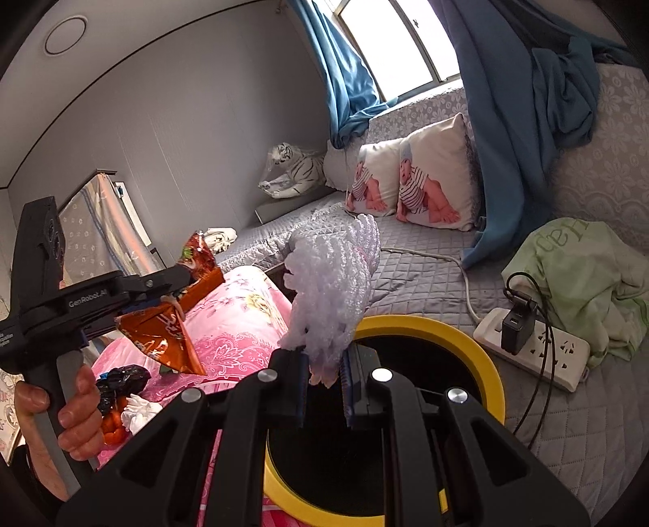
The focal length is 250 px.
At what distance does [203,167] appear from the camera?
6.745 feet

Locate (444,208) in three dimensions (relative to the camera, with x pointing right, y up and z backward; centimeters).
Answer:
(38.8, 17.8, -72.5)

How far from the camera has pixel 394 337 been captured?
31.0 cm

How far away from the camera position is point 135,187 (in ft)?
6.115

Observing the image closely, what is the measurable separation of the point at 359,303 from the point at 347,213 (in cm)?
126.6

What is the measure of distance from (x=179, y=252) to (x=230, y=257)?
1.114 m

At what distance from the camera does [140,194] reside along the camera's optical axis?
1907mm

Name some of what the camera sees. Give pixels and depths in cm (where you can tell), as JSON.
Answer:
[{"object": "white power strip", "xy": [535, 348]}, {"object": "bin", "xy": [479, 356], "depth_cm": 21.5}, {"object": "white foam net sleeve", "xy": [336, 283]}]

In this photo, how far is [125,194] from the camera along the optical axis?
1.767 m

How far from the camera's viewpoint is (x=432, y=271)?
56.6 centimetres

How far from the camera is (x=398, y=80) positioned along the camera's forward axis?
1.416 m

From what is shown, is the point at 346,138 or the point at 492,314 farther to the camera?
the point at 346,138

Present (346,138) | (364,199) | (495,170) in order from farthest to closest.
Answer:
(346,138) → (364,199) → (495,170)

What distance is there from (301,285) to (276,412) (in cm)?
5.2

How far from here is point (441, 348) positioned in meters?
0.265

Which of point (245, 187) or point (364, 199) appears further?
point (245, 187)

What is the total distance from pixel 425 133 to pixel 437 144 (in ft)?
0.274

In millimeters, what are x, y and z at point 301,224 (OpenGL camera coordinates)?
(-145, 243, -1539)
